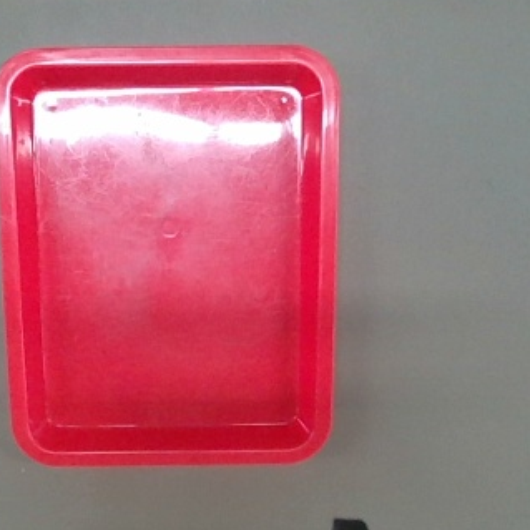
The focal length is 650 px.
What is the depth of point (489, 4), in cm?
51.0
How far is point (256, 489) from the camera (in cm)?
57.2
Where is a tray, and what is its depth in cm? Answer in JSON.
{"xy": [166, 176], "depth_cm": 53.0}
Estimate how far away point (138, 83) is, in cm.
51.3
